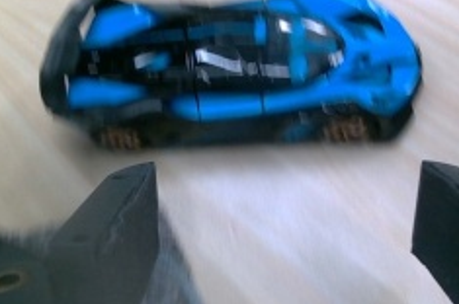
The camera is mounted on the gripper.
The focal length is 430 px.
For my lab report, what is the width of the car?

58 millimetres.

